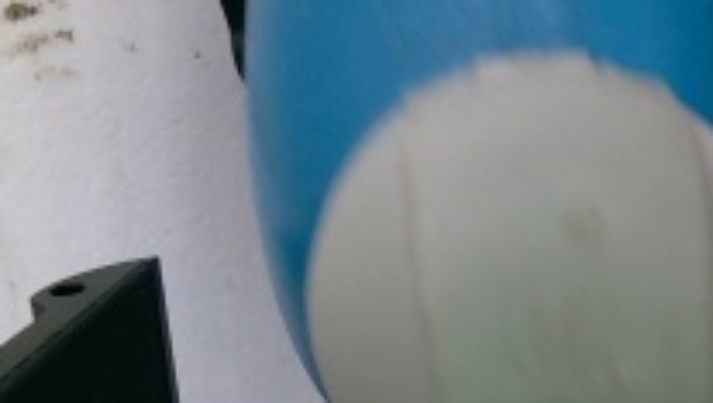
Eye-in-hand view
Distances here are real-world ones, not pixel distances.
### What distance separates point (160,353) from point (211,304)?
18.7 cm

### Give me the depth of point (263,370).
28.6 cm

### Range to point (211,304)?
28.3 cm

### I'm wondering how far point (80,101) is from point (263,370).
11.4 cm

### how far point (277,311) from point (156,380)
18.4 cm

### Estimate how far from the lens point (156,380) is.
9.8 cm

